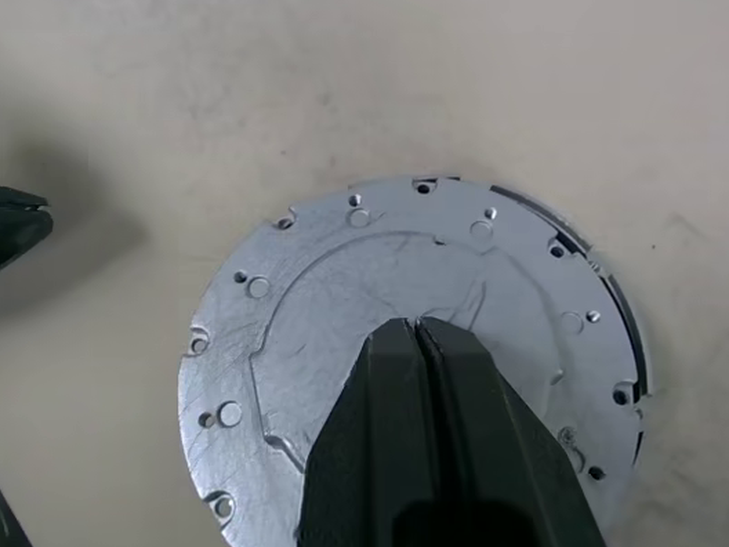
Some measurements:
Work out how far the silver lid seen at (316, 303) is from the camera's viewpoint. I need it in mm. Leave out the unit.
113

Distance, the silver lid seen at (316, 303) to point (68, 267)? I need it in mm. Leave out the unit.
89

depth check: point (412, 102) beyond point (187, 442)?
Yep

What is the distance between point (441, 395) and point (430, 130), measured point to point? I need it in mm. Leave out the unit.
118

